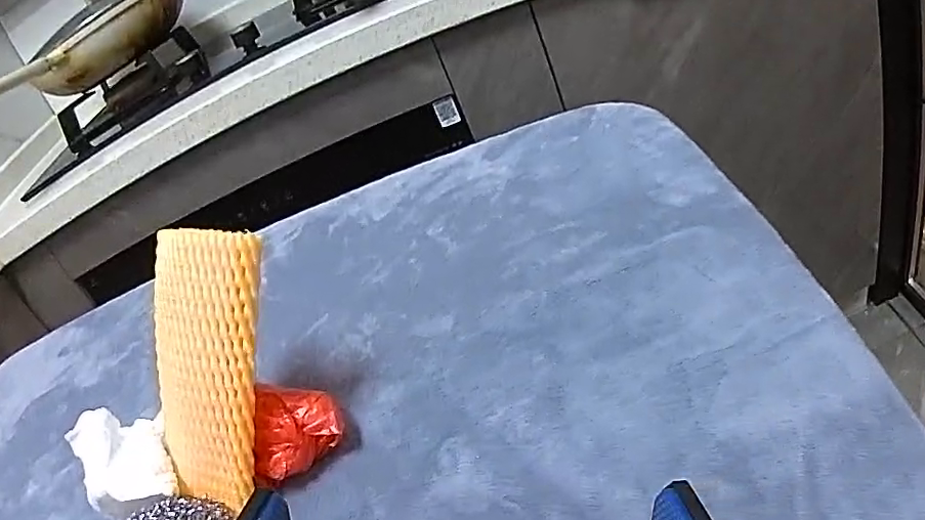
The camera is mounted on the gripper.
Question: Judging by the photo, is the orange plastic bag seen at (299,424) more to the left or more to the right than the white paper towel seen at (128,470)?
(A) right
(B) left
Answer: (A) right

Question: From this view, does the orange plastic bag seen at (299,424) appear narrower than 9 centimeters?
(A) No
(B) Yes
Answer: (B) Yes

